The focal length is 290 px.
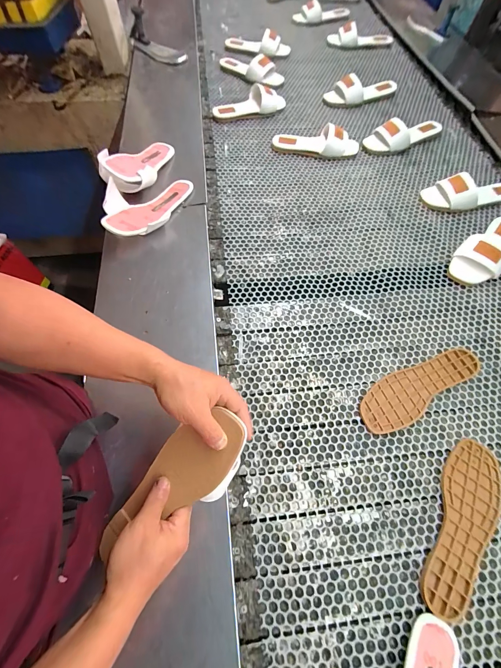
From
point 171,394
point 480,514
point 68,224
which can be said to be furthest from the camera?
point 68,224

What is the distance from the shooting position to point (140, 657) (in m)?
0.372

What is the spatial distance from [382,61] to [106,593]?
67.58 inches

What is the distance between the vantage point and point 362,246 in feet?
2.367

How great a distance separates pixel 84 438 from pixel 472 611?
57.1 cm

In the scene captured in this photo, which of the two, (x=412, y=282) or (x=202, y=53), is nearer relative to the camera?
(x=412, y=282)

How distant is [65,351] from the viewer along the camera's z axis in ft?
1.071

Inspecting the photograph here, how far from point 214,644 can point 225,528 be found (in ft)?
0.415

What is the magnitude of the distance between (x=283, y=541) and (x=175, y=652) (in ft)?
0.605

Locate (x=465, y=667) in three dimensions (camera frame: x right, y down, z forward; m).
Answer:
(0.283, 0.439, 0.388)

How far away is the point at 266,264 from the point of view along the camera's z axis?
68.7cm

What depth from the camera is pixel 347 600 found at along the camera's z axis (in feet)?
1.355

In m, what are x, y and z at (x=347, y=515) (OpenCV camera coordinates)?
(0.152, 0.284, 0.460)

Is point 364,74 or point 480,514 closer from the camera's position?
point 480,514

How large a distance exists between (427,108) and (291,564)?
139.7 cm

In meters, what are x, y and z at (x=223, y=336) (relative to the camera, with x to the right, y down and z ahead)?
(-0.055, 0.005, 0.600)

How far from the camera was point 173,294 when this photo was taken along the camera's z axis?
0.612 metres

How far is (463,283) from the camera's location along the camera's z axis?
65.3 cm

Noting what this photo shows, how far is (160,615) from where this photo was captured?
0.391 metres

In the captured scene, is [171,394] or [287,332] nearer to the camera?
[171,394]

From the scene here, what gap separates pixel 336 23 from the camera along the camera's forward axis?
50.87 inches

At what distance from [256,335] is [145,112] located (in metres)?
0.815

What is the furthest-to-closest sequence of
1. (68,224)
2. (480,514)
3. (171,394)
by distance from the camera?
(68,224) → (480,514) → (171,394)
